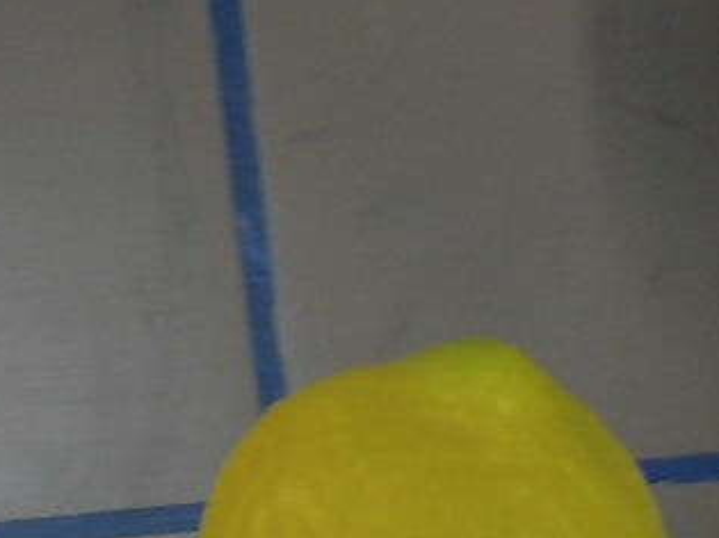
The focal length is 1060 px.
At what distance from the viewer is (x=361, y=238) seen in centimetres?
33.0

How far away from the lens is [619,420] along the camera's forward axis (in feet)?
1.137

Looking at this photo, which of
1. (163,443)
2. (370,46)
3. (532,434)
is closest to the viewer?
(532,434)

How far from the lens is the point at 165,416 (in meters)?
0.339

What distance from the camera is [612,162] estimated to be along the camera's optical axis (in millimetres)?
329

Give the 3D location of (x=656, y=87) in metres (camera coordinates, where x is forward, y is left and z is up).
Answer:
(0.325, -0.090, 0.055)

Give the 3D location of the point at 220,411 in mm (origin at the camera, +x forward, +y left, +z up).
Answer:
(339, 45, -46)

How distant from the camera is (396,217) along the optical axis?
329 millimetres

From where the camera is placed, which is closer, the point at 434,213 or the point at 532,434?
the point at 532,434

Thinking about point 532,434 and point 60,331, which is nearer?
point 532,434

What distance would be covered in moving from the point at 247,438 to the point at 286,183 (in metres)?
0.171

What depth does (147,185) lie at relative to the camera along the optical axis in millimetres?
323

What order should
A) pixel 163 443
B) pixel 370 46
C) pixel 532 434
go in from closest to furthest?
pixel 532 434, pixel 370 46, pixel 163 443

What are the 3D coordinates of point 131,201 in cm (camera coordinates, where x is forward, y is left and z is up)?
(32.4, 7.0, 2.1)

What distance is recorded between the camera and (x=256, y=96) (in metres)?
0.319

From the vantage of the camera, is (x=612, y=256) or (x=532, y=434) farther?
(x=612, y=256)

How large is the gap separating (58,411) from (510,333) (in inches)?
5.77

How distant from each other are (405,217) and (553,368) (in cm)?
6.9

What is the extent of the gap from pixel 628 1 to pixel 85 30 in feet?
0.529

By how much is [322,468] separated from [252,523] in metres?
0.012

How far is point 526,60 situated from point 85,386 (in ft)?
0.560

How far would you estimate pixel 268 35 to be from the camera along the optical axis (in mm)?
316

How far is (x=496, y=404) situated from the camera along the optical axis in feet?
0.502
